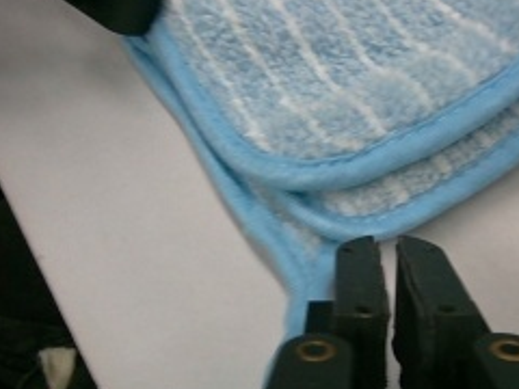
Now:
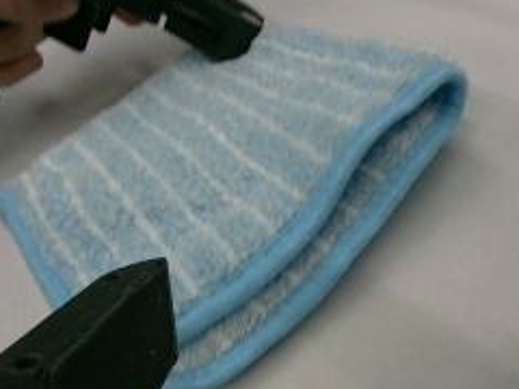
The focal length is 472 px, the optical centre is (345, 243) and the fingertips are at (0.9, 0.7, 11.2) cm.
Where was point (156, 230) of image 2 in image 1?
[324, 65]
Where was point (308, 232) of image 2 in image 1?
[516, 90]
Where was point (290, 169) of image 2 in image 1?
[499, 17]
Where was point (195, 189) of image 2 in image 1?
[371, 25]
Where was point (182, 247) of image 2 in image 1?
[359, 86]
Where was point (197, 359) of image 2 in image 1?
[369, 207]
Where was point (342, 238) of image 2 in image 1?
out of view
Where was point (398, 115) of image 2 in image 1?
out of view
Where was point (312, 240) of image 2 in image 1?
[513, 103]
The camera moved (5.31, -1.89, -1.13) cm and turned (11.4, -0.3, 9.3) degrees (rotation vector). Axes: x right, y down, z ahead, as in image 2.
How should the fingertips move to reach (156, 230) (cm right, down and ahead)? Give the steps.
Match in image 1: (324, 65)
Lens distortion: small
Corrected for the turn = (324, 65) rotated by (-11.4, 0.3, -9.3) degrees = (308, 171)
Parallax in x = 308 - 156 = 152 px
Pixels from centre = 308 - 345 = -37 px
Depth = (focal length · move right - pixels from centre · move ahead) / parallax = (472 · 5.31 - (-37) · (-1.13)) / 152 = (2506.32 - 41.81) / 152 = 2464.51 / 152 = 16.2 cm
Right of the camera = (x - centre x) · depth / focal length = (156 - 345) · 16.2 / 472 = -6.5 cm
Down from the camera = (y - centre y) · depth / focal length = (230 - 243) · 16.2 / 472 = -0.4 cm
Offset = (right, down, depth) - fingertips = (-6.5, -0.4, 16.2) - (0.9, 0.7, 11.2) = (-7.4, -1.1, 5.0) cm
Between the fingers? no
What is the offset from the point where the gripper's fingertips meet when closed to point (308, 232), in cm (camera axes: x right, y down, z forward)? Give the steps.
Match in image 1: (516, 90)
Lens distortion: small
Corrected for the turn = (516, 90) rotated by (-11.4, 0.3, -9.3) degrees = (492, 164)
Parallax in x = 492 - 308 = 184 px
Pixels from centre = 492 - 345 = 147 px
Depth = (focal length · move right - pixels from centre · move ahead) / parallax = (472 · 5.31 - 147 · (-1.13)) / 184 = (2506.32 - (-166.11)) / 184 = 2672.43 / 184 = 14.5 cm
Right of the camera = (x - centre x) · depth / focal length = (308 - 345) · 14.5 / 472 = -1.1 cm
Down from the camera = (y - centre y) · depth / focal length = (232 - 243) · 14.5 / 472 = -0.3 cm
Offset = (right, down, depth) - fingertips = (-1.1, -0.3, 14.5) - (0.9, 0.7, 11.2) = (-2.0, -1.0, 3.3) cm
Between the fingers? no
